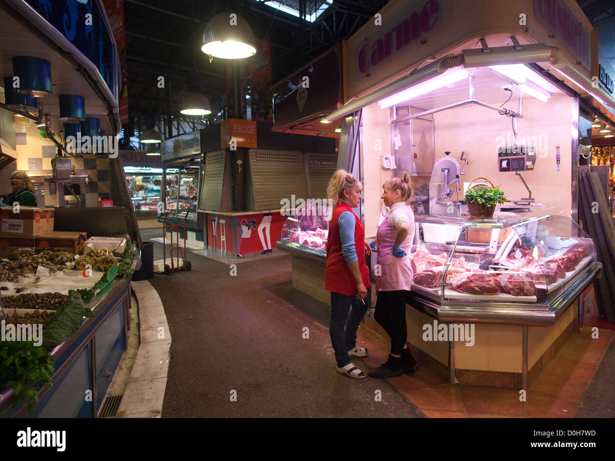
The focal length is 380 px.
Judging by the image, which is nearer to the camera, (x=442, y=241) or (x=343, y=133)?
(x=442, y=241)

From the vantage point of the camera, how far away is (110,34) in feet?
16.3

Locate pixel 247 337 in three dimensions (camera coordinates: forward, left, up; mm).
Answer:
(4834, 757, -1358)

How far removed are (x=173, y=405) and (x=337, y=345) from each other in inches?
62.4

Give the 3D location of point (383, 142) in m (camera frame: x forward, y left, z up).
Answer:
(6.35, -1.26, 1.47)

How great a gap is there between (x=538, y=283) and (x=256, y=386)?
2.75 m

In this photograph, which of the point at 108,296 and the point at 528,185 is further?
the point at 528,185

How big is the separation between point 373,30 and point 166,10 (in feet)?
32.7

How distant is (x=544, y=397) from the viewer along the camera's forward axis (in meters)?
3.42

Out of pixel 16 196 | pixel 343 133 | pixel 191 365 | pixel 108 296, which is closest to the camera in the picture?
pixel 108 296

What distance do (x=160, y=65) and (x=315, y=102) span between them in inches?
552

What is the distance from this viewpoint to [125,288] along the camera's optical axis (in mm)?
4497

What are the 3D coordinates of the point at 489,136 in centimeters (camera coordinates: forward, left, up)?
(665, -316, 163)

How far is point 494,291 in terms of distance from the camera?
11.5 feet

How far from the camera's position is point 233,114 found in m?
10.2

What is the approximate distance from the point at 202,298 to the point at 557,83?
618cm

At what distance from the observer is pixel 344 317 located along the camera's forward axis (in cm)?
376

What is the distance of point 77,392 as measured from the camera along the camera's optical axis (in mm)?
2630

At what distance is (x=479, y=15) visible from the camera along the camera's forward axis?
3.38 metres

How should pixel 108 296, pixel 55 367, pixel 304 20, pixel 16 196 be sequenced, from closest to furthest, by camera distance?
pixel 55 367 → pixel 108 296 → pixel 16 196 → pixel 304 20

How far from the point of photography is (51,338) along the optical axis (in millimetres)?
2269

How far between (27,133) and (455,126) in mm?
7493

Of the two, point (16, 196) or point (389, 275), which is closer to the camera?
point (389, 275)
